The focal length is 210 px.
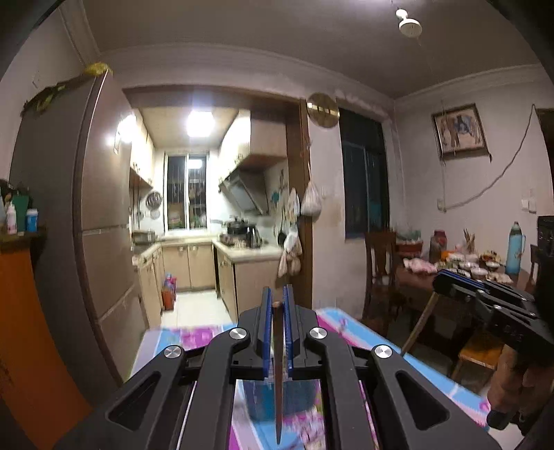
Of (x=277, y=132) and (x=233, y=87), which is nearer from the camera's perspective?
(x=233, y=87)

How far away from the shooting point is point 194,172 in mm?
3394

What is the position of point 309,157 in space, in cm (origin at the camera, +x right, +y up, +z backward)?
(26.6, 63.4, -163.5)

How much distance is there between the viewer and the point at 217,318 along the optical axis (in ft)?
7.272

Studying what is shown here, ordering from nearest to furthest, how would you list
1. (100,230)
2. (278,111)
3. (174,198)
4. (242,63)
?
(100,230), (242,63), (278,111), (174,198)

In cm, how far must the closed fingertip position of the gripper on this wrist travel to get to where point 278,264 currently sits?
178.9

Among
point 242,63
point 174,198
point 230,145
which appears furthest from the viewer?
point 174,198

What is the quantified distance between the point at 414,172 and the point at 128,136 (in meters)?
2.692

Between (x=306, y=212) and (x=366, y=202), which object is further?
(x=366, y=202)

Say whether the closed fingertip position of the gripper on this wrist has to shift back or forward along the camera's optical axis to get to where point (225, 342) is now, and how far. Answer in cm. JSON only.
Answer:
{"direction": "back", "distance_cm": 5.7}

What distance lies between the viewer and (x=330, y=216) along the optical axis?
1.760 metres

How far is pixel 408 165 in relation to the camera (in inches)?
81.41

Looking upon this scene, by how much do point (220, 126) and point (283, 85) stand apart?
4.402ft

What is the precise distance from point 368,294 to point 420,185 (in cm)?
135.9

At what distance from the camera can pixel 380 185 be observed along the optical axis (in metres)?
2.193

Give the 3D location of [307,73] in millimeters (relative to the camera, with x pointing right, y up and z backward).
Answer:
(289, 1511, -1548)

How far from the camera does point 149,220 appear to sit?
302.2 centimetres

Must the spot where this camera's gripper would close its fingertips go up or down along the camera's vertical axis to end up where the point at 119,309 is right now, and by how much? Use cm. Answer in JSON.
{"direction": "down", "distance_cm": 32.2}

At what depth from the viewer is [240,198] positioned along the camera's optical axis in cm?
277.7

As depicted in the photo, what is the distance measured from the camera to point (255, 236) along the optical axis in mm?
2225

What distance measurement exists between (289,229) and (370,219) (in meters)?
0.952

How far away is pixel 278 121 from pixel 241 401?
2.038 metres

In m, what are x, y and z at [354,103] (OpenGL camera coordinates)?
(0.828, 1.396, -1.827)

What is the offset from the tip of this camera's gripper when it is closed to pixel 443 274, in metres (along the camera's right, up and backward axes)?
(0.144, 0.001, -0.009)

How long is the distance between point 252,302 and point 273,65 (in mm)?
2129

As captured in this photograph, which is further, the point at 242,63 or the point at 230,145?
the point at 230,145

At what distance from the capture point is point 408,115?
188.0 centimetres
